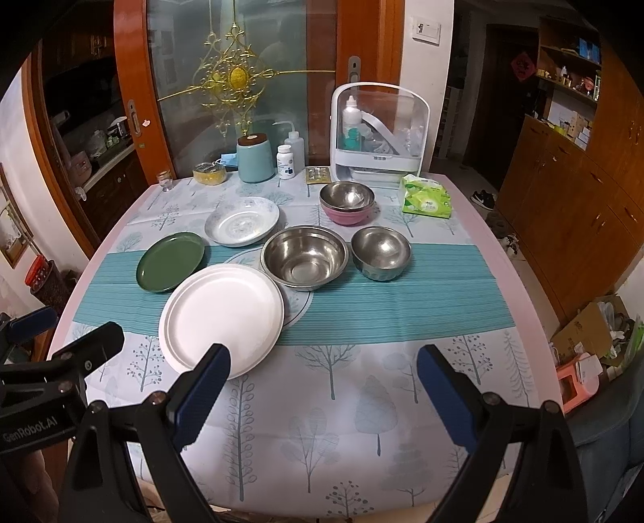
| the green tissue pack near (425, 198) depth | 55.6 centimeters. |
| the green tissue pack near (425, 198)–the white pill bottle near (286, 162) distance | 40.0 centimeters. |
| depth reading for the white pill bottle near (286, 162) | 65.7 centimeters. |
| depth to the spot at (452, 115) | 233.7 centimeters. |
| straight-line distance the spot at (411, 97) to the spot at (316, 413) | 79.6 centimeters. |
